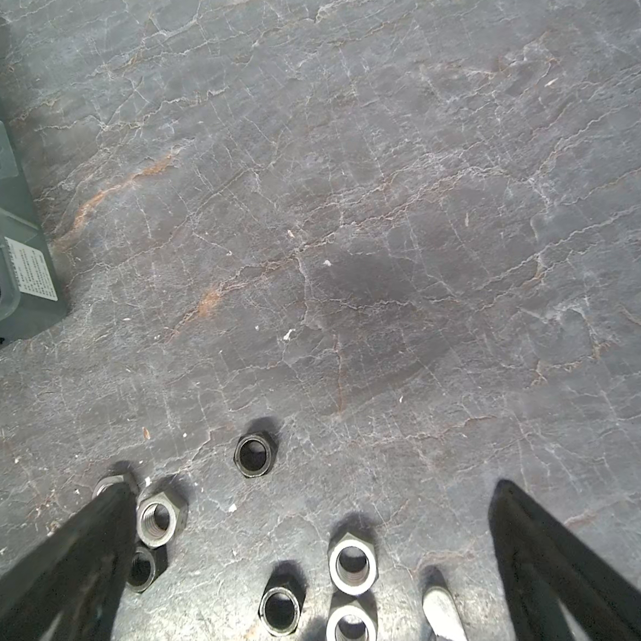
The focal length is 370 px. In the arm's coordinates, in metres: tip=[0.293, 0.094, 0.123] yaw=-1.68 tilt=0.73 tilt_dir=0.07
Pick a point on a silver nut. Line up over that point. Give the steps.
Silver nut: pixel (352, 553)
Spot straight below the gripper: (339, 450)
Error right in the picture ≈ 0.006 m
Error up in the picture ≈ -0.047 m
Picture right, in the arm's axes = (cos(yaw), sin(yaw)) = (cos(-1.68), sin(-1.68)) = (-0.109, -0.994)
Picture up, in the arm's axes = (-sin(yaw), cos(yaw)) = (0.994, -0.109)
Move = error right × picture right + error up × picture up = 0.006 × (-0.109, -0.994) + (-0.047) × (0.994, -0.109) = (-0.047, -0.001) m
Goal = tip + move = (0.293, 0.094) + (-0.047, -0.001) = (0.246, 0.093) m
Length of the move = √((-0.047)² + (-0.001)²) = 0.047 m
Already lined up (within 0.02 m)? 0.047 ≥ 0.02, so no
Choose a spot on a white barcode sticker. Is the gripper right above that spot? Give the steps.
White barcode sticker: pixel (28, 259)
Spot straight below the gripper: (339, 450)
Error right in the picture ≈ -0.182 m
Error up in the picture ≈ 0.102 m
Picture right, in the arm's axes = (cos(yaw), sin(yaw)) = (cos(-1.68), sin(-1.68)) = (-0.109, -0.994)
Picture up, in the arm's axes = (-sin(yaw), cos(yaw)) = (0.994, -0.109)
Move = error right × picture right + error up × picture up = -0.182 × (-0.109, -0.994) + 0.102 × (0.994, -0.109) = (0.121, 0.170) m
Goal = tip + move = (0.293, 0.094) + (0.121, 0.170) = (0.414, 0.264) m
Length of the move = √(0.121² + 0.170²) = 0.209 m
Lined up (within 0.02 m)? 0.209 ≥ 0.02, so no
